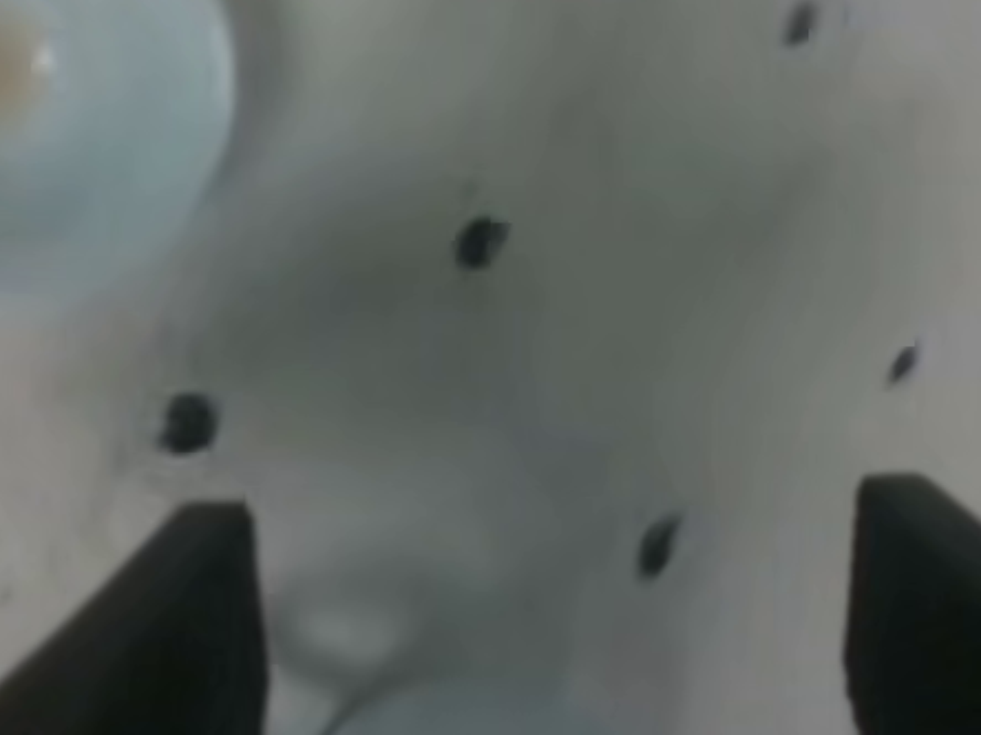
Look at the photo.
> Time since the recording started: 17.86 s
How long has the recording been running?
The recording has been running for 17.86 seconds.
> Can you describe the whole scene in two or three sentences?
A blurry close-up shows a grey surface with several small black specks scattered across it. A pale bluish round object with an orange-tan centre is partly visible at the top left, and another pale shape sits at the bottom edge. Two dark gripper fingers reach in from the lower left and lower right.
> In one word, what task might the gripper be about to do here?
Picking
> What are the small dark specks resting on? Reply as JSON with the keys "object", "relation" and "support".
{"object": "small dark specks", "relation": "on", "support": "grey surface"}
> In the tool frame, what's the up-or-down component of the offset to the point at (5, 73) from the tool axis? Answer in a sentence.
Seen from the wrist camera, the point at (5, 73) sits off the gripper axis vertically, at 1.7 cm up.
